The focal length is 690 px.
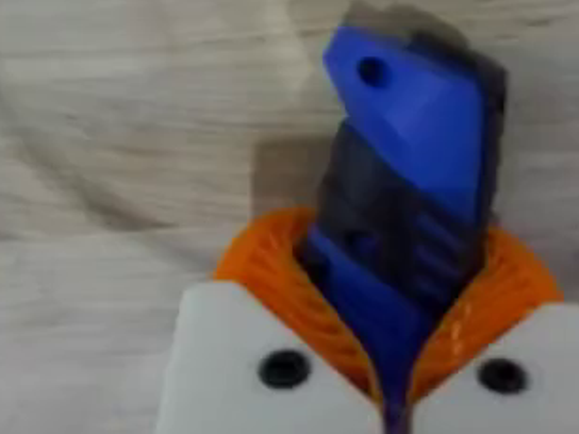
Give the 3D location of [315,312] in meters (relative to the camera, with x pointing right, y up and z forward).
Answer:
(0.006, -0.022, 0.160)

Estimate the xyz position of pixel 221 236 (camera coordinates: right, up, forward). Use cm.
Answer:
(-1.9, -0.6, 20.8)

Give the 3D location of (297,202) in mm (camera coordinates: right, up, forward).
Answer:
(3, 4, 201)

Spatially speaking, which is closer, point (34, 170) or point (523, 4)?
point (523, 4)

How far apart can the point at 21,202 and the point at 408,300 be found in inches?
4.50

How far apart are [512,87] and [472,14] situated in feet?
0.077

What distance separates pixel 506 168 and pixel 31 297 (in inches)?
5.82

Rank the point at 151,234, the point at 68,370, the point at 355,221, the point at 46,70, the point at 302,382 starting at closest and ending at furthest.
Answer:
the point at 302,382, the point at 355,221, the point at 46,70, the point at 151,234, the point at 68,370

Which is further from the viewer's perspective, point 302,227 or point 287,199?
point 287,199

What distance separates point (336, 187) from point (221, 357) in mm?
49

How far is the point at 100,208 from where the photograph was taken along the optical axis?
20.6 centimetres

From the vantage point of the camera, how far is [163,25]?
0.180m

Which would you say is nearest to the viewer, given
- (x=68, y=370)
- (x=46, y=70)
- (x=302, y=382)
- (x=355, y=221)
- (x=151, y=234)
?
(x=302, y=382)

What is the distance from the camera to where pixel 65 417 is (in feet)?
0.801

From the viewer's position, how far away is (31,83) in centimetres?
19.0

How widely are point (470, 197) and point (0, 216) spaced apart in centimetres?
13.4

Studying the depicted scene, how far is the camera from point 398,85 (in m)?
0.154

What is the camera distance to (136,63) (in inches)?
7.29

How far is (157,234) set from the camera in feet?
0.686

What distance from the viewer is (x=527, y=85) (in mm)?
181

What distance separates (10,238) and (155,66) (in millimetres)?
70

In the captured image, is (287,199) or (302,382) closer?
(302,382)

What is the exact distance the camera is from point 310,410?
0.130 m
